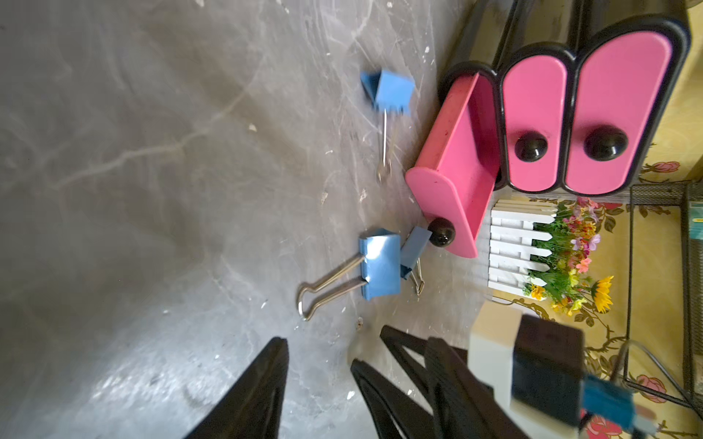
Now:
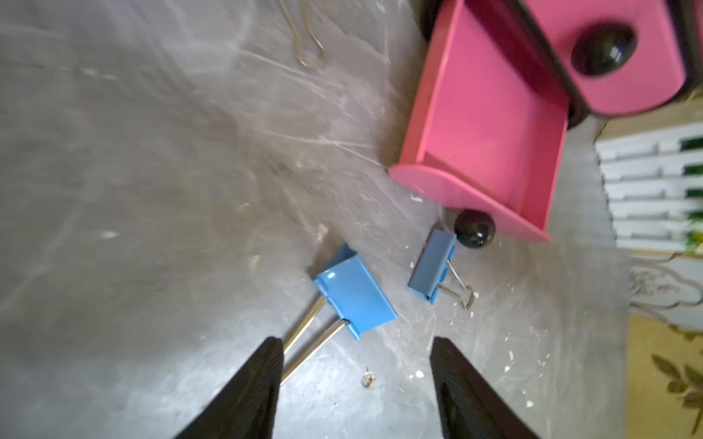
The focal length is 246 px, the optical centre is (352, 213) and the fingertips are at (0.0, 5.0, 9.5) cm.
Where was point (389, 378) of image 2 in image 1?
[369, 328]
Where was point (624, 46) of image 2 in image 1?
[540, 150]
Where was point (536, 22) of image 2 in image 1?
[504, 116]
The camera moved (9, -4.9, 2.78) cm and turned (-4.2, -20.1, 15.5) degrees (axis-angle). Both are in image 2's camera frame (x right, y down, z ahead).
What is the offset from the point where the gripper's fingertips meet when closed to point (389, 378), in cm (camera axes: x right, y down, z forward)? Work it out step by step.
Same point in image 1: (369, 328)
Lens distortion: small
Corrected for the turn = (369, 328) rotated by (4.2, 20.1, -15.5) degrees = (490, 297)
Shift in x = 490 - 389 = 101 px
Pixels from centre = 490 - 352 = 138 px
Depth = (focal length * move right - pixels from centre * move ahead) / shift = (246 * 9 - 138 * 2.78) / 101 = (2214 - 383.64) / 101 = 1830.36 / 101 = 18.1 cm
Right of the camera: about 2.7 cm
Down from the camera: about 11.5 cm
From the fingertips = (right, down, depth) - fingertips = (2.7, 11.5, 18.1) - (0.0, 5.0, 9.5) = (2.7, 6.5, 8.6) cm
Between the fingers? no
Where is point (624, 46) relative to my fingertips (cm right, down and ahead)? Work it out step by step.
Same point in image 1: (540, 150)
Lens distortion: small
Corrected for the turn = (540, 150) rotated by (4.2, 20.1, -15.5) degrees = (704, 8)
Shift in x = 704 - 624 = 80 px
Pixels from centre = 704 - 352 = 352 px
Depth = (focal length * move right - pixels from centre * move ahead) / shift = (246 * 9 - 352 * 2.78) / 80 = (2214 - 978.56) / 80 = 1235.44 / 80 = 15.4 cm
Right of the camera: about 17.1 cm
Down from the camera: about -9.9 cm
From the fingertips = (right, down, depth) - fingertips = (17.1, -9.9, 15.4) - (0.0, 5.0, 9.5) = (17.1, -14.9, 5.9) cm
Between the fingers? no
